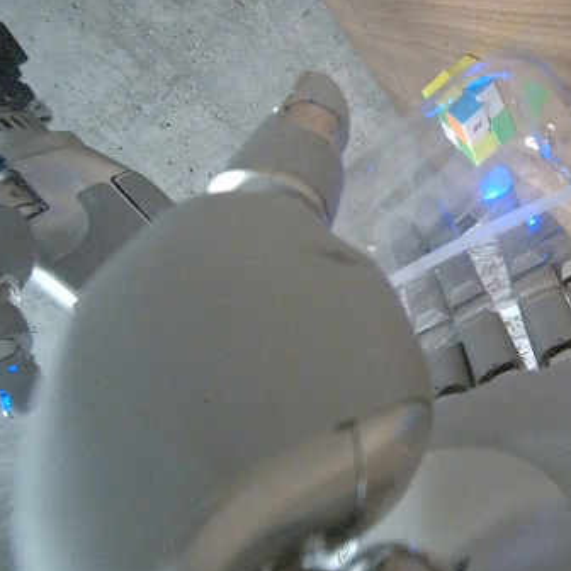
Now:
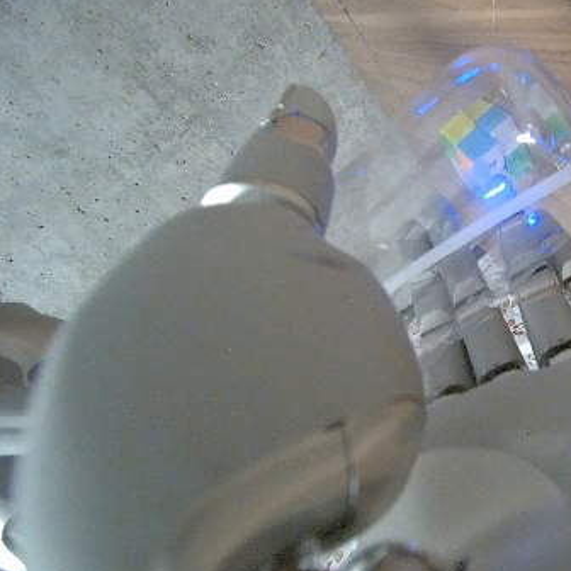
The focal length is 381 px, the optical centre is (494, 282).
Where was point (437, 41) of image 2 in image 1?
[422, 2]
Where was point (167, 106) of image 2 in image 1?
[147, 66]
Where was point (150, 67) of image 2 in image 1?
[127, 24]
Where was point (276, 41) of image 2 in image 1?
out of view
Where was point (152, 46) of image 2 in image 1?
[128, 2]
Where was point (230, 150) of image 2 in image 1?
[214, 113]
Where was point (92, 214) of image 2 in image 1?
hidden
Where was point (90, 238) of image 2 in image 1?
hidden
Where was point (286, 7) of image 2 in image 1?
out of view
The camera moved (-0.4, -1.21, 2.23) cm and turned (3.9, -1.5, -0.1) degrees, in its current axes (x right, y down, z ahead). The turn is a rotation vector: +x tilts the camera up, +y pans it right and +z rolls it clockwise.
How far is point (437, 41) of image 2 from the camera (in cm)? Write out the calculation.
In image 1: (422, 2)
Lens distortion: small, but non-square pixels can throw off triangulation
Estimated depth ≈ 30.9 cm
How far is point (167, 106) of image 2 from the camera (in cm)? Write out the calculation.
In image 1: (147, 66)
Lens distortion: small, but non-square pixels can throw off triangulation
Estimated depth ≈ 62.6 cm
